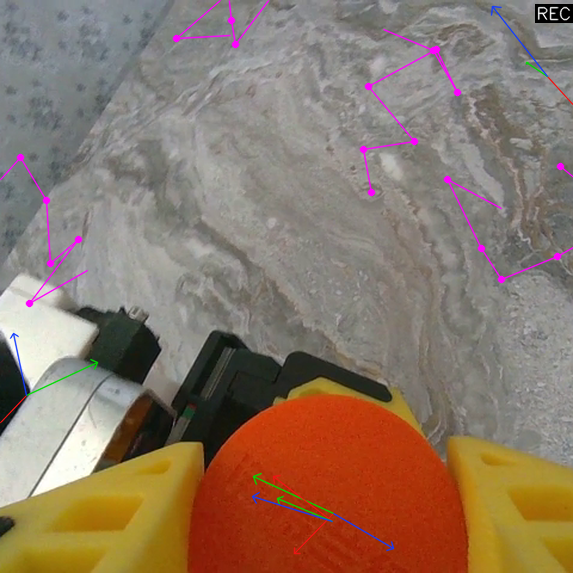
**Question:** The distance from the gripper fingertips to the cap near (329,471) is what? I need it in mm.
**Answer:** 13 millimeters.

